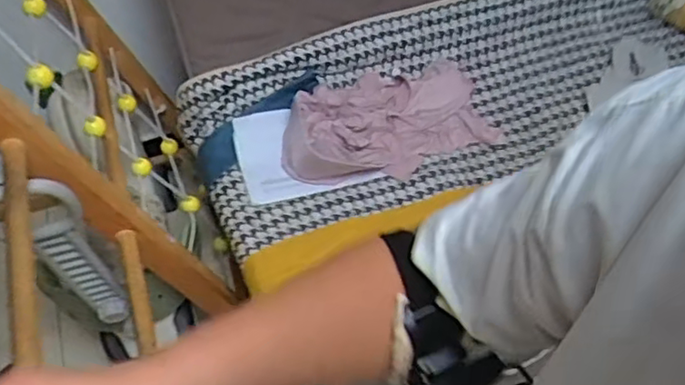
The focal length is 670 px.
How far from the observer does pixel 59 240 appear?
1021 mm

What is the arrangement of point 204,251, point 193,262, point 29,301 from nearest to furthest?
1. point 29,301
2. point 193,262
3. point 204,251

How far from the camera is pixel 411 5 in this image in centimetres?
149.1

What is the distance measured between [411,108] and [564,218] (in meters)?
1.188

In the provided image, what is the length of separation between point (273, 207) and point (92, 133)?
36.8 centimetres

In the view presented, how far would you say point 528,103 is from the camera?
1.494 m

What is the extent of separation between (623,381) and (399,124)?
1189mm

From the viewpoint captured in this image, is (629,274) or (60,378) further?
(60,378)

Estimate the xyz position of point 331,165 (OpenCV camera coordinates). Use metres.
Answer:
(-0.023, -0.055, 1.372)

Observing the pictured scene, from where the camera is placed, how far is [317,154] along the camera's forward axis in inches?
53.83

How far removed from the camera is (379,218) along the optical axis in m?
1.333

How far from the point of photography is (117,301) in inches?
48.51

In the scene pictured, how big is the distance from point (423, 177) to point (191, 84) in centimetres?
54.3

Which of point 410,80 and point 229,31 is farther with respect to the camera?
point 410,80

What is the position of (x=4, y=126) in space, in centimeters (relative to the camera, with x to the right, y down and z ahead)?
(-43.5, -8.5, 85.6)

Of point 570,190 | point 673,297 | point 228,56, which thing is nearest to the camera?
point 673,297

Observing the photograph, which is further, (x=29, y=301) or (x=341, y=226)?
(x=341, y=226)

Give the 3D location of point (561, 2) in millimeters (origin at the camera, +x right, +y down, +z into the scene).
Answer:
(516, -448, 1567)

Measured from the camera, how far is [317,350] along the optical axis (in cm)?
40.1

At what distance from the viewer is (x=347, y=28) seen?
1.490 meters

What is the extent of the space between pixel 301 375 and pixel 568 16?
4.566 feet

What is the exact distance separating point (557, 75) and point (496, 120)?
0.597ft

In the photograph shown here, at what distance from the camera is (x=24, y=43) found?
4.187 feet
